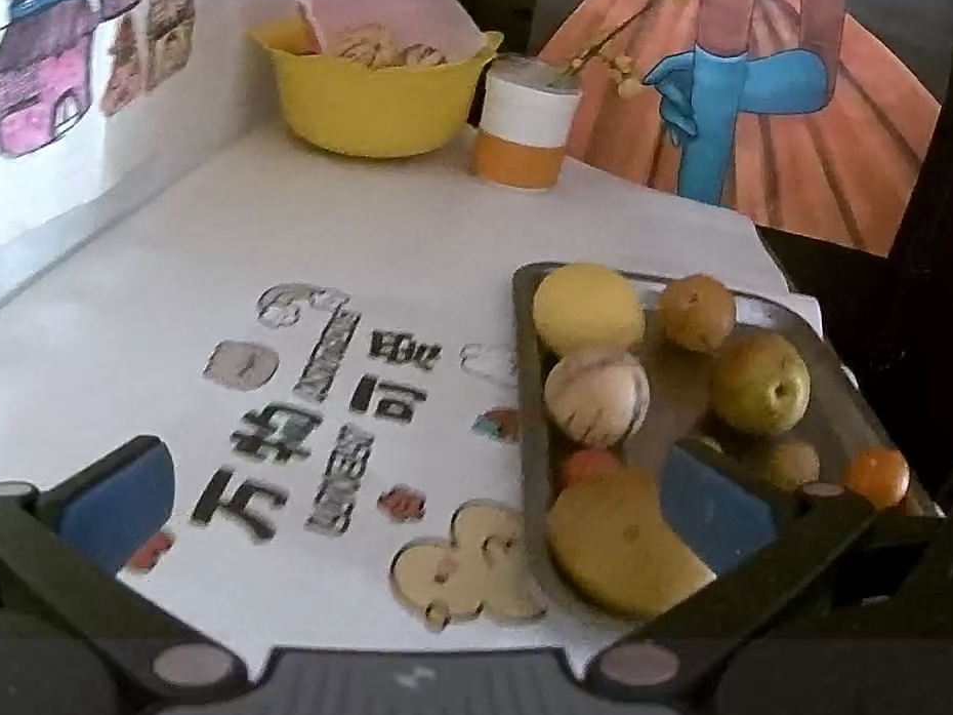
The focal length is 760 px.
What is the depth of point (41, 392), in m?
0.30
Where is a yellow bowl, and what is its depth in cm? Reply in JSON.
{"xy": [356, 110], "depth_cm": 59.8}
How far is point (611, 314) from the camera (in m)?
0.38
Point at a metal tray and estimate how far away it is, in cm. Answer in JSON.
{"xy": [839, 425], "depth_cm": 37.2}
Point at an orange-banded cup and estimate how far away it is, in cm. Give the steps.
Position in the image: (532, 101)
Edge pixels: (510, 186), (539, 60)
Span in the image = √((539 - 510)² + (186 - 60)²) = 129 px
True span ≈ 11.1 cm
Depth = focal length × true span / span in the image = 760 × 11.1 / 129 = 65.4 cm
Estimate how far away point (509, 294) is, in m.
0.47
